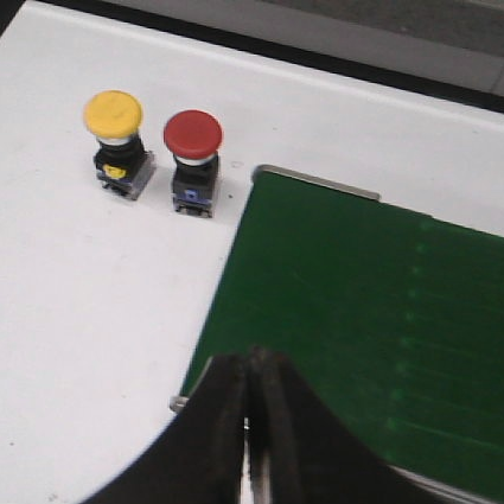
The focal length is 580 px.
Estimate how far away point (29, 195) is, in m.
0.437
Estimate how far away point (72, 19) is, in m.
0.523
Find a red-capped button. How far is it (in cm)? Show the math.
Location: (192, 133)
Endpoints: (164, 135), (222, 135)
Size in pixels = 222 - 164 = 58 px
Actual size: about 3.7 cm
Depth = focal length * actual size / size in pixels = 580 * 3.7 / 58 = 37.0 cm
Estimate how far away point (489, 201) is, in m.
0.452
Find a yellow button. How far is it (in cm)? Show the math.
Location: (114, 112)
Endpoints: (83, 114), (141, 114)
Size in pixels = 141 - 83 = 58 px
Actual size: about 3.7 cm
Depth = focal length * actual size / size in pixels = 580 * 3.7 / 58 = 37.0 cm
